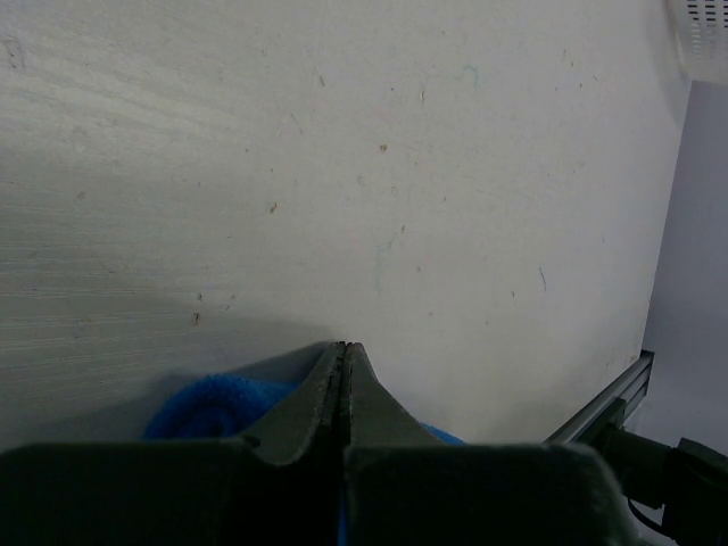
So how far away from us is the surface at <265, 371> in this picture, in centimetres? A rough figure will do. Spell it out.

Thirteen centimetres.

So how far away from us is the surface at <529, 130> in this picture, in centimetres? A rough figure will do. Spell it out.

Twenty-four centimetres.

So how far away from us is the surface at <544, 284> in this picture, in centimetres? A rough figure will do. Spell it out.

Twenty-nine centimetres.

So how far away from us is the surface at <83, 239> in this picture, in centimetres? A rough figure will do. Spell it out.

Nine centimetres.

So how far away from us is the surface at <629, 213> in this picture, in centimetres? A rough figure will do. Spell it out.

Forty-four centimetres.

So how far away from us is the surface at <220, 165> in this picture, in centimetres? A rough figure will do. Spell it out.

Eleven centimetres.

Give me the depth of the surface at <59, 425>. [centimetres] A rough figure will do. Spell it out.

Nine centimetres.

